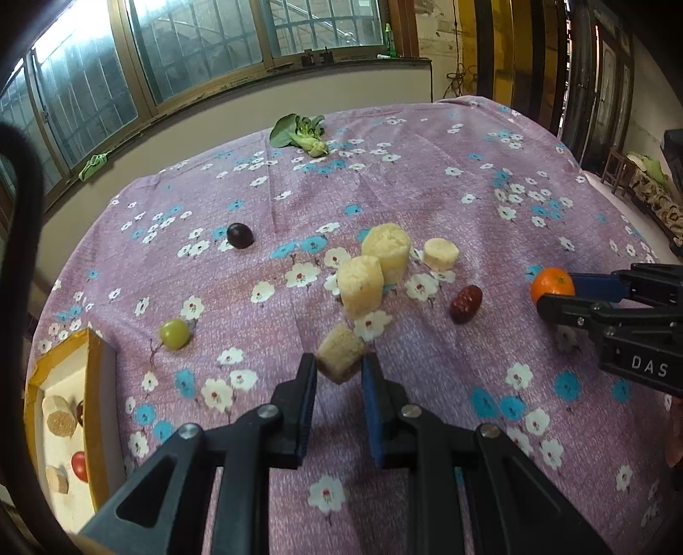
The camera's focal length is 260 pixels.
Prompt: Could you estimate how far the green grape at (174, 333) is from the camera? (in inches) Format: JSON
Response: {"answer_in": 7}

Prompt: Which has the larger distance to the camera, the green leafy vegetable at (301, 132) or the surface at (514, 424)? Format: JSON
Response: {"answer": "green leafy vegetable at (301, 132)"}

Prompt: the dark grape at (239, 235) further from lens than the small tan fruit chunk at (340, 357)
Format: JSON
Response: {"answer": true}

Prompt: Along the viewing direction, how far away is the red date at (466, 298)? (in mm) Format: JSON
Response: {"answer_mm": 156}

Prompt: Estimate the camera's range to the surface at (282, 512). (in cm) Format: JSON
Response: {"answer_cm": 11}

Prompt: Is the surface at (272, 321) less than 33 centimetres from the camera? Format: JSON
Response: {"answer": true}

